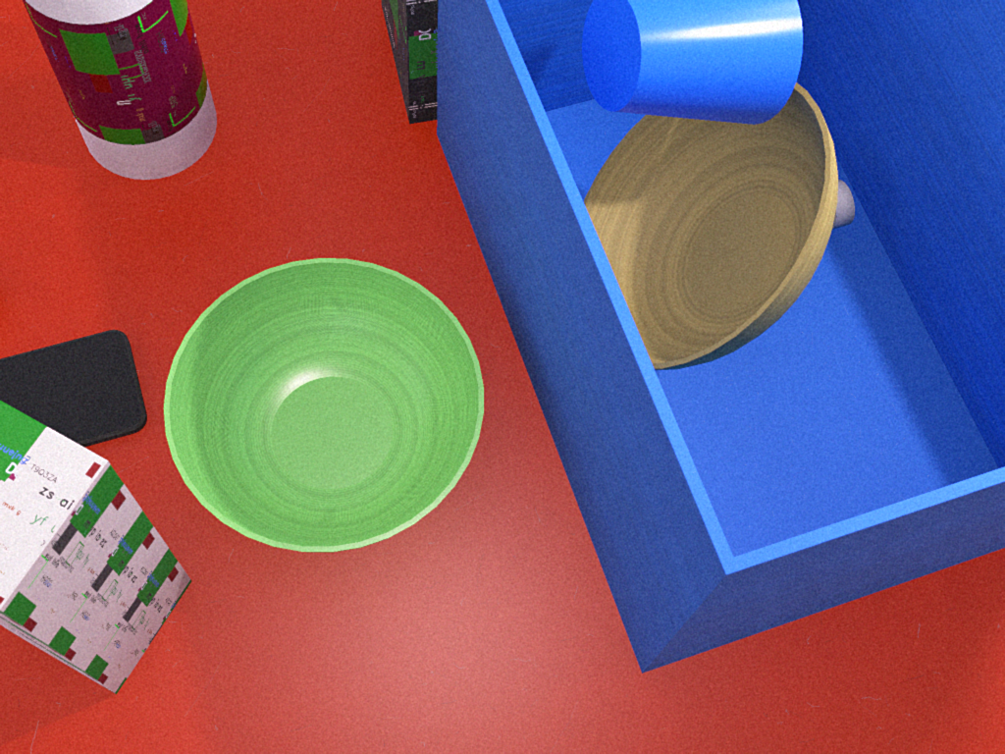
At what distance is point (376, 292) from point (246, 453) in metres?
0.123

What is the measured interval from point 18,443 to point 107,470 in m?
0.039

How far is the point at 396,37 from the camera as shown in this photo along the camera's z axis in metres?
0.829

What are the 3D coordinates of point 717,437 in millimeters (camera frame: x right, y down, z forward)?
(132, 37, 765)

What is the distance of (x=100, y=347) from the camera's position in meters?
0.762

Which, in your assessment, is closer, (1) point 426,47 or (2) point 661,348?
(2) point 661,348

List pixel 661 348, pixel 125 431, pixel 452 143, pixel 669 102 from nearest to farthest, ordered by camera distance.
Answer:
pixel 669 102 < pixel 661 348 < pixel 125 431 < pixel 452 143

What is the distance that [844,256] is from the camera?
2.694 feet

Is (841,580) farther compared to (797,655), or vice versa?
(797,655)

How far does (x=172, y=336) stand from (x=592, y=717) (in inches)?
13.50

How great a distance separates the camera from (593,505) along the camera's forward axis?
70.6cm

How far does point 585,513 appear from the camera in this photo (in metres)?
0.733

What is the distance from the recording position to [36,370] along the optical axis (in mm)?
753

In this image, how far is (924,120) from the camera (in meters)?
0.737

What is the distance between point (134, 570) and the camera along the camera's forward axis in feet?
2.039

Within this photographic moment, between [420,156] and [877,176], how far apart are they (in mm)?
300

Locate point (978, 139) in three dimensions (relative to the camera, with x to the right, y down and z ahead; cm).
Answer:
(26.3, -13.1, 69.1)
